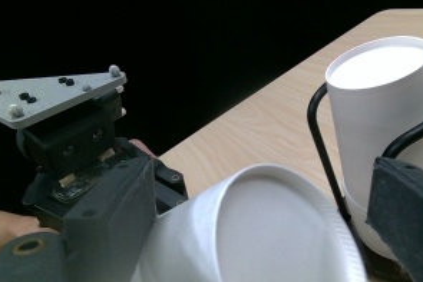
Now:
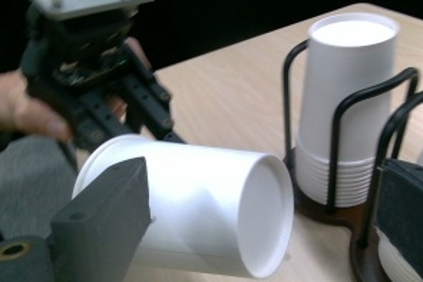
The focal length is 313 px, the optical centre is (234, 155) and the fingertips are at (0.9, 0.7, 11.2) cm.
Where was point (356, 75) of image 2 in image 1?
[396, 114]
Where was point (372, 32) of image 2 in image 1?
[401, 58]
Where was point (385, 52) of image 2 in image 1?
out of view
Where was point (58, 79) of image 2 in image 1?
[58, 197]
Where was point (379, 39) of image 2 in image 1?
[412, 67]
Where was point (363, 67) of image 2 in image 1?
[402, 104]
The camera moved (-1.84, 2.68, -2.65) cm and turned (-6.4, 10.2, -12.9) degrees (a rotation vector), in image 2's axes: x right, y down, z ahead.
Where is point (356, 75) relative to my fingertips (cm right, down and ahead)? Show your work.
In image 1: (396, 114)
Lens distortion: small
Without the rotation = (396, 114) rotated by (6.4, -10.2, 12.9) degrees = (341, 112)
Disparity in y = 112 − 75 = 37 px
Pixels from centre = 112 − 155 = -43 px
Depth = (focal length × move down − pixels from centre × move ahead) ÷ disparity = (313 × 2.68 − (-43) × (-2.65)) ÷ 37 = (838.84 − 113.95) ÷ 37 = 724.89 ÷ 37 = 19.6 cm
Right of the camera = (x − centre x) × depth ÷ focal length = (356 − 234) × 19.6 ÷ 313 = 7.6 cm
Down from the camera = (y − centre y) × depth ÷ focal length = (75 − 155) × 19.6 ÷ 313 = -5.0 cm
From the fingertips = (right, down, depth) − fingertips = (7.6, -5.0, 19.6) − (0.9, 0.7, 11.2) = (6.7, -5.7, 8.4) cm
Between the fingers? no
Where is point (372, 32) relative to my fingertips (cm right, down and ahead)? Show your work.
In image 1: (401, 58)
Lens distortion: small
Without the rotation = (401, 58) rotated by (6.4, -10.2, 12.9) degrees = (359, 61)
Disparity in y = 61 − 32 = 29 px
Pixels from centre = 61 − 155 = -94 px
Depth = (focal length × move down − pixels from centre × move ahead) ÷ disparity = (313 × 2.68 − (-94) × (-2.65)) ÷ 29 = (838.84 − 249.1) ÷ 29 = 589.74 ÷ 29 = 20.3 cm
Right of the camera = (x − centre x) × depth ÷ focal length = (372 − 234) × 20.3 ÷ 313 = 9.0 cm
Down from the camera = (y − centre y) × depth ÷ focal length = (32 − 155) × 20.3 ÷ 313 = -8.0 cm
From the fingertips = (right, down, depth) − fingertips = (9.0, -8.0, 20.3) − (0.9, 0.7, 11.2) = (8.1, -8.7, 9.1) cm
Between the fingers? no
